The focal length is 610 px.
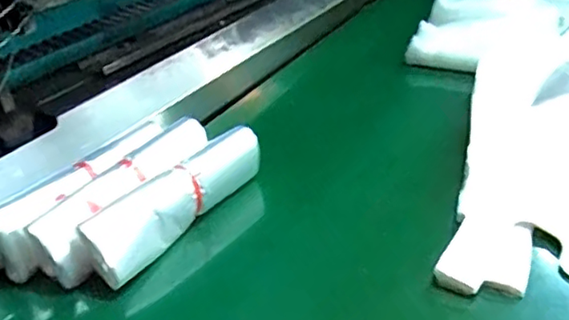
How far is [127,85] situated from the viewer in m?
0.66

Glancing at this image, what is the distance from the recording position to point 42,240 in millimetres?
518

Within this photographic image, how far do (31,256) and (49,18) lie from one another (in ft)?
0.69

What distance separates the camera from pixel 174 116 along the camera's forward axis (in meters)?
0.69

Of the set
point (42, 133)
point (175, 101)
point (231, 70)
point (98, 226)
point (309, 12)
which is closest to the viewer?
point (98, 226)

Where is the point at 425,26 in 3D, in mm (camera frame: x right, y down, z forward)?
(200, -190, 868)

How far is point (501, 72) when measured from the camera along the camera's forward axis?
0.72 m

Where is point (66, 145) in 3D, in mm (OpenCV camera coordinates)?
(-209, -14, 583)

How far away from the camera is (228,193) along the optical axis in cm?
61.1

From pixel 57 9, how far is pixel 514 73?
504 millimetres

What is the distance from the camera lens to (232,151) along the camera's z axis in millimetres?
604

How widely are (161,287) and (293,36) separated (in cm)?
44.5

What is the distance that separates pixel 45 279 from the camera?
538 millimetres

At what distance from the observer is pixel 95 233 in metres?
0.52

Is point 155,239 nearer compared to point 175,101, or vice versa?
point 155,239

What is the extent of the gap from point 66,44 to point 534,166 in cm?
46.3

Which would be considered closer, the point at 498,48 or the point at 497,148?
the point at 497,148

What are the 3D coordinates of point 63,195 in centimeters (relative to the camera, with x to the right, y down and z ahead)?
(-19.5, 3.1, 53.9)

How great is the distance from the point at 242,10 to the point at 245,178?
1.044ft

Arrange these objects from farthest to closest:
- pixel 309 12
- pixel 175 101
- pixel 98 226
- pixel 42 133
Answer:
1. pixel 309 12
2. pixel 175 101
3. pixel 42 133
4. pixel 98 226

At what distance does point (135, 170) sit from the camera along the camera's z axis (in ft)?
1.89

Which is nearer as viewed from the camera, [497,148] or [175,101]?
[497,148]

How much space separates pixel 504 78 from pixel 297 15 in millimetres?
313
